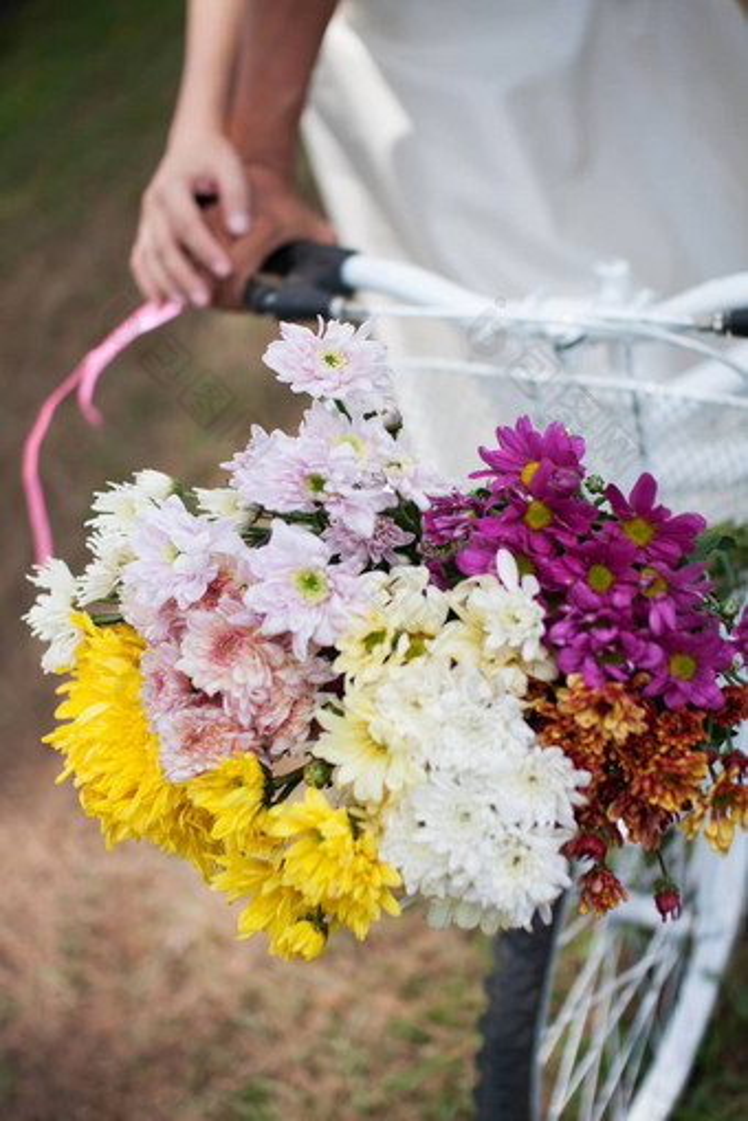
Distance of pixel (733, 814) relative to the light pink daisy seen at (302, 587)?
Answer:
Roughly 0.250m.
Say the depth of the pink ribbon.
Answer:
Roughly 1.300m.
How far does the camera sit from the light pink daisy seen at (302, 587)?
Answer:
Depth: 0.829m.
